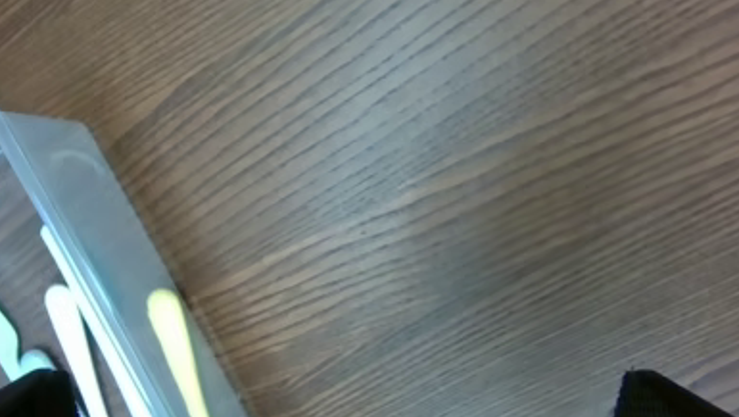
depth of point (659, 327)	35.7 centimeters.
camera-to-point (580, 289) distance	36.0 centimeters.
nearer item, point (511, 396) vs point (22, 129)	Point (22, 129).
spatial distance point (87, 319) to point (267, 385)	12.4 centimeters.
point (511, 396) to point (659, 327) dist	9.1 centimeters.
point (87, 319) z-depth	39.4 centimeters.
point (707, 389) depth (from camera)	35.8 centimeters.
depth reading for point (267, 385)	39.3 centimeters.
